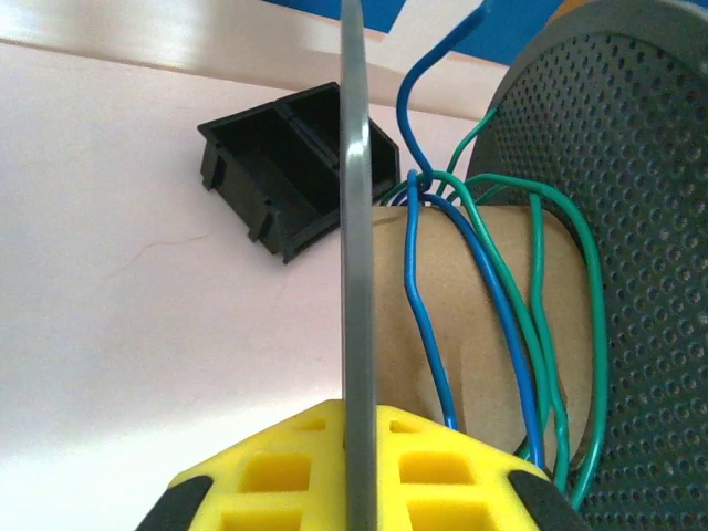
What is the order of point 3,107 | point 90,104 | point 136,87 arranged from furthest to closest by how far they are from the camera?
point 136,87
point 90,104
point 3,107

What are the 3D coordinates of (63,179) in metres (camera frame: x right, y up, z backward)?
(-0.322, 0.094, -0.476)

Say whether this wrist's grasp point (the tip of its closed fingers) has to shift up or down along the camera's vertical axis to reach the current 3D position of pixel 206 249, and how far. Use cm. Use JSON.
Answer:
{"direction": "up", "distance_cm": 5.3}

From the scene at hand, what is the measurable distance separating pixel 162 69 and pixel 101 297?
0.363 meters

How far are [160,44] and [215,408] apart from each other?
0.492 meters

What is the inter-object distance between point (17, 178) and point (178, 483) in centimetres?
52.9

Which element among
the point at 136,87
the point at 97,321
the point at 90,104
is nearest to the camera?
the point at 97,321

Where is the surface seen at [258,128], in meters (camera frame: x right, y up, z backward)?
(-0.127, 0.179, -0.572)

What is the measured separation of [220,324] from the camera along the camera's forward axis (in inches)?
18.56

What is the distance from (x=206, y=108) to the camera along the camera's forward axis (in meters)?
0.614

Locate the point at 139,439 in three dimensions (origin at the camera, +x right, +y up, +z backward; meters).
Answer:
(-0.193, -0.157, -0.388)

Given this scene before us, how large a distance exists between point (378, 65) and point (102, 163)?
0.456m

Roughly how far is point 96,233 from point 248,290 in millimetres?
171

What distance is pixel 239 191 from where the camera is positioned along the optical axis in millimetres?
512

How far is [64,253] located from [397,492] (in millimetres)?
485

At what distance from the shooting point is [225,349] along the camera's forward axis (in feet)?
1.510

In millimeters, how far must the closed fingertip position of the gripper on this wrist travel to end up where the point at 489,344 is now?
36

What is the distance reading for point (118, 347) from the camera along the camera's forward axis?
1.370 ft

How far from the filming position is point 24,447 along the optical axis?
35.2 cm

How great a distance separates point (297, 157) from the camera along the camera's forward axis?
57.8cm

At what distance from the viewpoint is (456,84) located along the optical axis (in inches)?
32.07

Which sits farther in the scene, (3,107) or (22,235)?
(3,107)

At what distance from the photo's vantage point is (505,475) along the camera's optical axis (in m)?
0.064

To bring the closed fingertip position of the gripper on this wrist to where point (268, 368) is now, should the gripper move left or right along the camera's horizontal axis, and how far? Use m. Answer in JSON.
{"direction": "left", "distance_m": 0.095}

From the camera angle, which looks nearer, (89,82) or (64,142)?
(64,142)

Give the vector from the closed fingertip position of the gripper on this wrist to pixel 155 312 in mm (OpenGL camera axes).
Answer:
(-208, -14, -355)

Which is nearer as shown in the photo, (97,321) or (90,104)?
(97,321)
